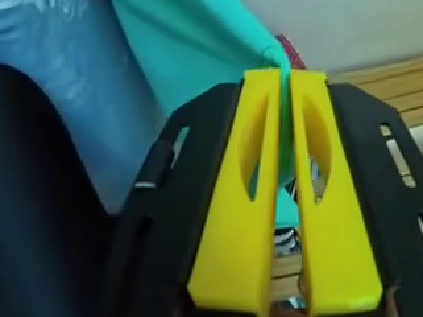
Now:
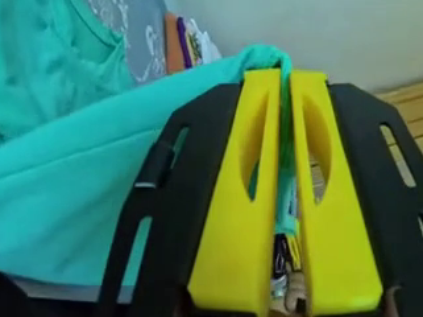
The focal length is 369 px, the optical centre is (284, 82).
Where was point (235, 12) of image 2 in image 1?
out of view
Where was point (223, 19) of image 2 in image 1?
out of view
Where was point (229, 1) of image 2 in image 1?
out of view
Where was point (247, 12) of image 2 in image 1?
out of view
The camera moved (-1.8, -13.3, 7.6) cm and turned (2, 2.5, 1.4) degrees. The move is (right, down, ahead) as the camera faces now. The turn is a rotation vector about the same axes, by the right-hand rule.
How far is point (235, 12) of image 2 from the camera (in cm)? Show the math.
Match in image 1: out of view, so can't triangulate
Depth ≈ 153.2 cm
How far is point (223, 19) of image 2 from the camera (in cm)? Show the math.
Match in image 1: out of view, so can't triangulate
Depth ≈ 154.2 cm
